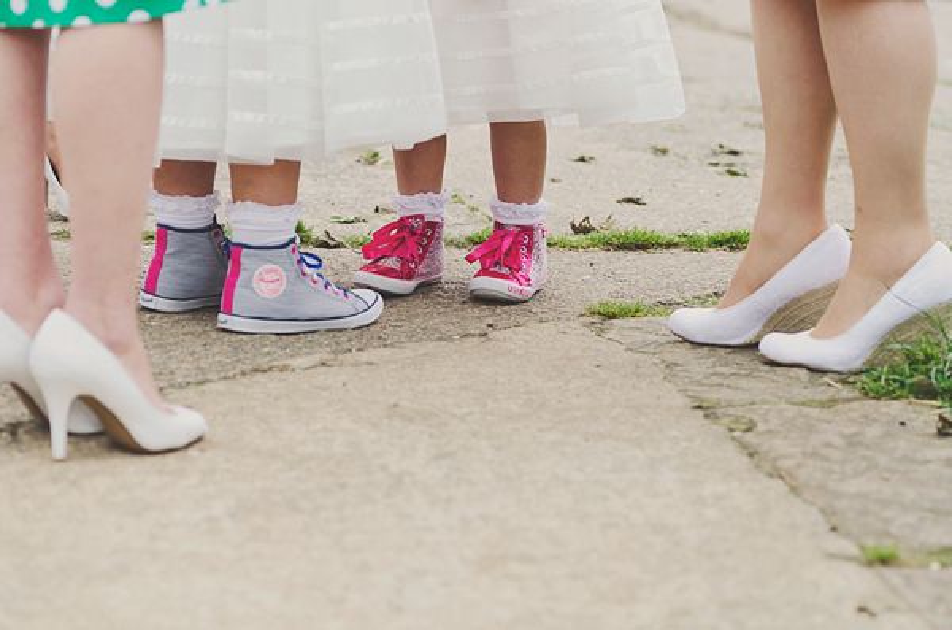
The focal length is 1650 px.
- object length the grey high-top sneaker at pixel (289, 294): 0.2 metres
- camera depth of the white lace-trim sock at pixel (262, 222): 2.0 metres
- depth to the grey high-top sneaker at pixel (289, 294): 2.0 metres
